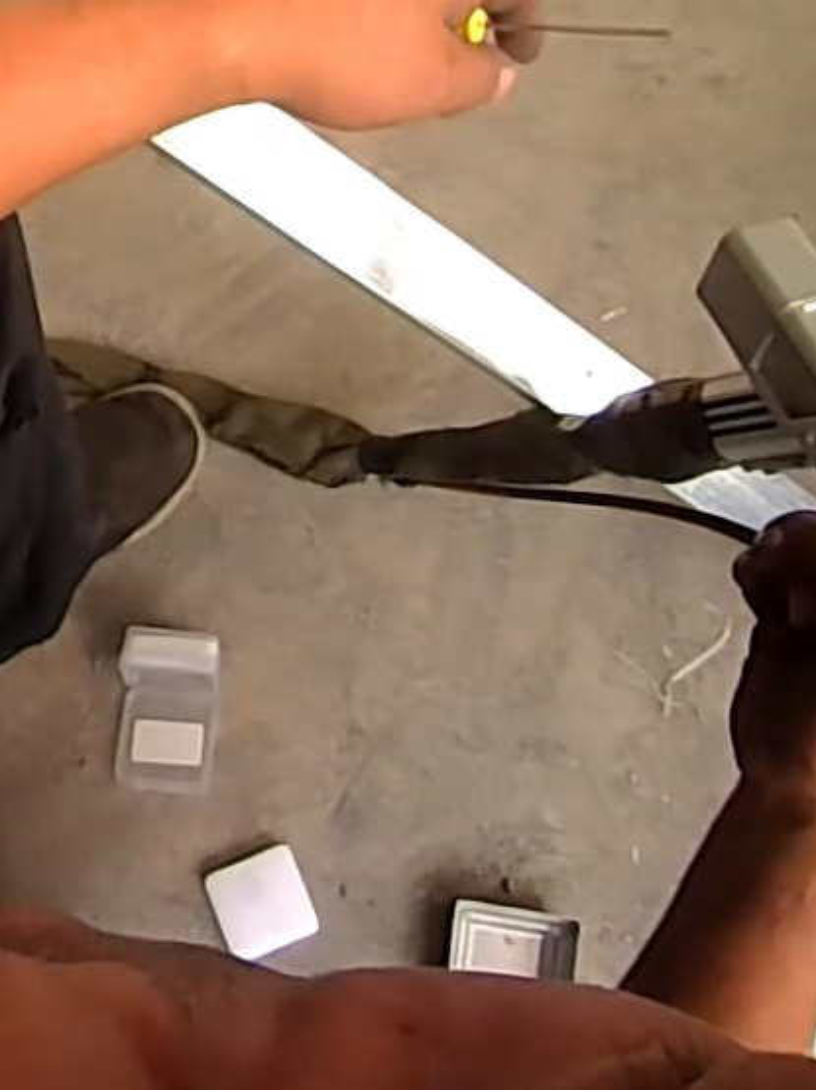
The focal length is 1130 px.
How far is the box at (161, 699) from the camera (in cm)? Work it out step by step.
Opposite edges: (171, 629), (162, 792)
Physical size ≈ 11.3 cm
Size in the image = √((171 - 162)² + (792 - 629)²) = 163 px
Distance = focal length · physical size / size in the image = 1130 · 11.3 / 163 = 78.3 cm
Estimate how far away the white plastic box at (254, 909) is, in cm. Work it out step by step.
Opposite edges: (241, 857), (280, 950)
Physical size ≈ 7.0 cm
Size in the image = √((280 - 241)² + (950 - 857)²) = 101 px
Distance = focal length · physical size / size in the image = 1130 · 7.0 / 101 = 78.3 cm
